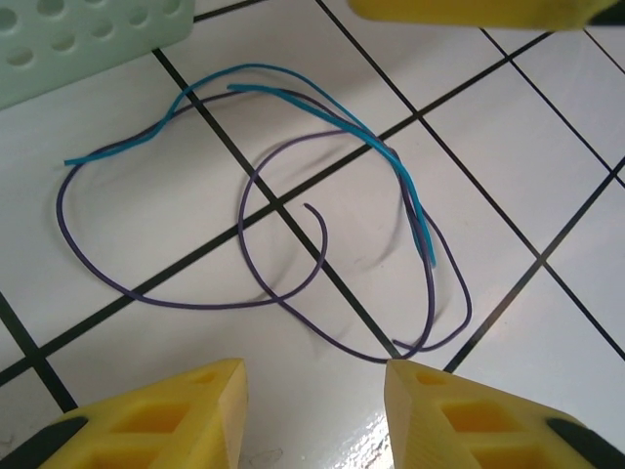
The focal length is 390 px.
How far ahead, along the approach direction, is the white basket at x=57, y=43 from the gripper fingers?
(1) 3 inches
(2) 2 inches
(3) 1 inch
1
is the white basket left of the jaws
(1) No
(2) Yes
2
Identify whether the end effector should move up or down in the wrist image to point at the white basket.
(1) down
(2) up
2
